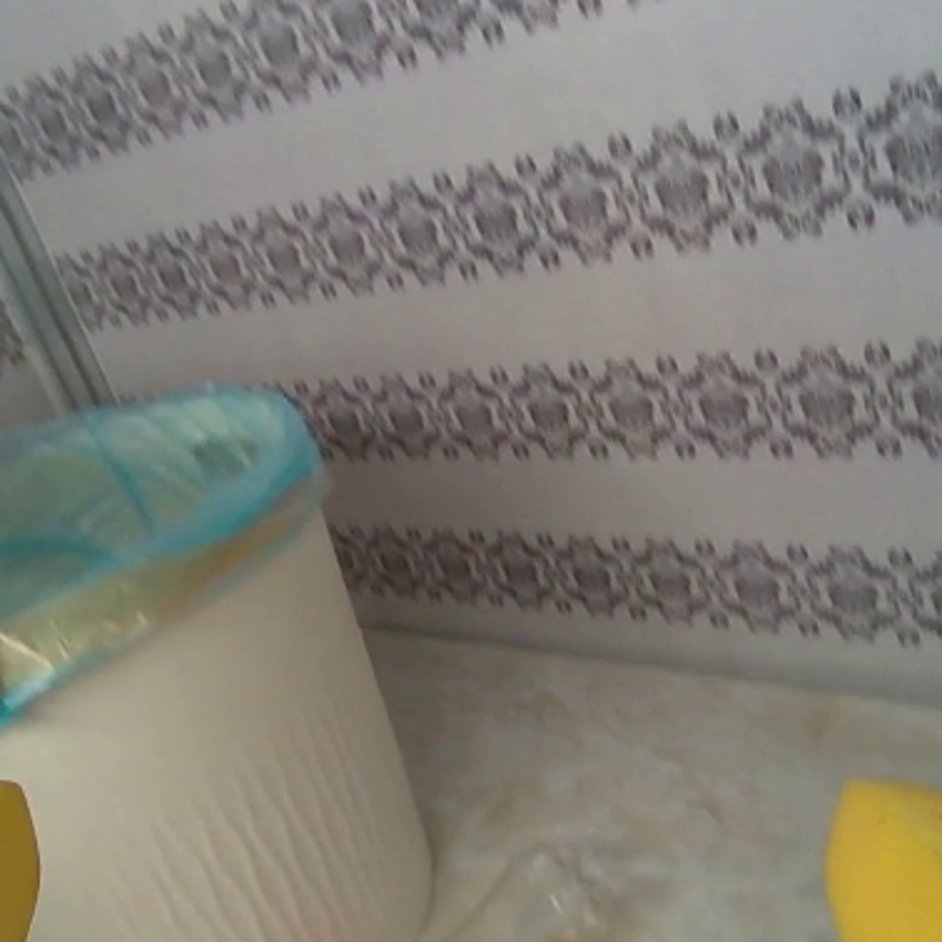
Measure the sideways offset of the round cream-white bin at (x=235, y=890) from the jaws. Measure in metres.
It's 0.090 m to the left.
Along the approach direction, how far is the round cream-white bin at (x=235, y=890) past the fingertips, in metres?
It's 0.257 m.
